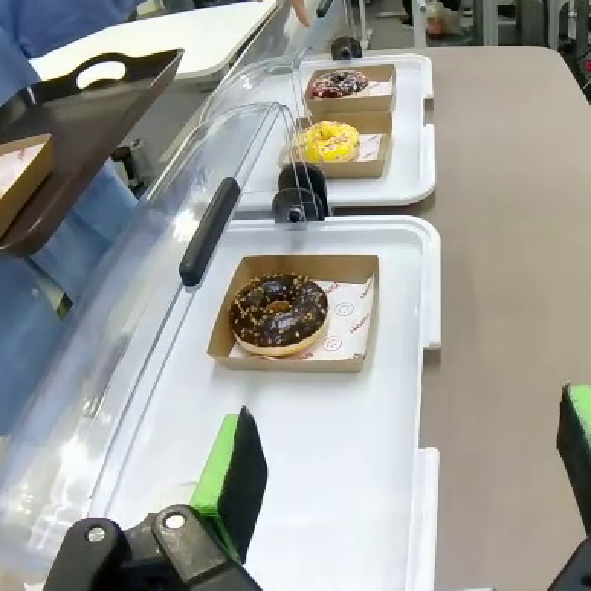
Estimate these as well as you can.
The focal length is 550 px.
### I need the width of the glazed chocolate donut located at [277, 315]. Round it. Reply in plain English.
About 4 inches.

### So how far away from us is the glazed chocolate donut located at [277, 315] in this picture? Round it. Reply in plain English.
The depth is 20 inches.

